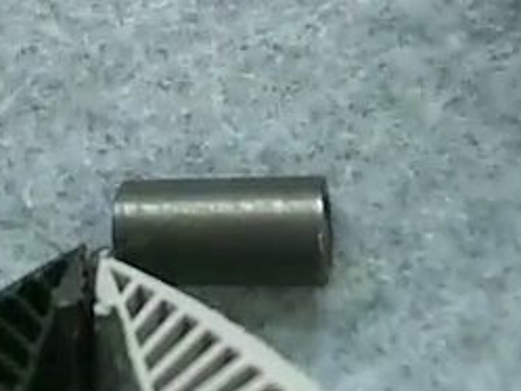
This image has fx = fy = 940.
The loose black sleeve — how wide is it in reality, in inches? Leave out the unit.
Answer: 0.7
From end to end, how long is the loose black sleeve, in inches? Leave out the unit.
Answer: 1.4
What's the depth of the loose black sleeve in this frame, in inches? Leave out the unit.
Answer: 5.8
